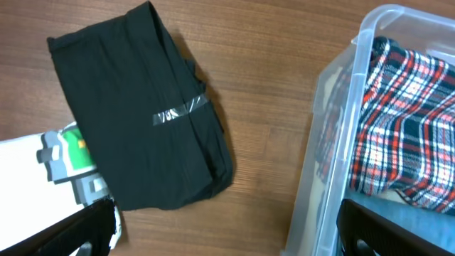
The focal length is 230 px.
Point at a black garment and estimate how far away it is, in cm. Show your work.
Pixel: (141, 114)
Endpoints: (106, 21), (183, 205)
Span in pixels = sqrt((183 - 106)^2 + (205 - 21)^2) = 199 px
Physical span: about 24.7 cm
Depth = focal length * physical span / span in pixels = 230 * 24.7 / 199 = 28.5 cm
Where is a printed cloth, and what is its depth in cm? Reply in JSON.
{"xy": [64, 153], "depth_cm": 29.1}
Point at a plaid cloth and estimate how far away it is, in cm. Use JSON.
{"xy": [405, 135], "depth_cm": 26.5}
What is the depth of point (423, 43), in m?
0.241
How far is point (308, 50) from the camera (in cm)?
34.9
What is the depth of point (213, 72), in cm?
34.0
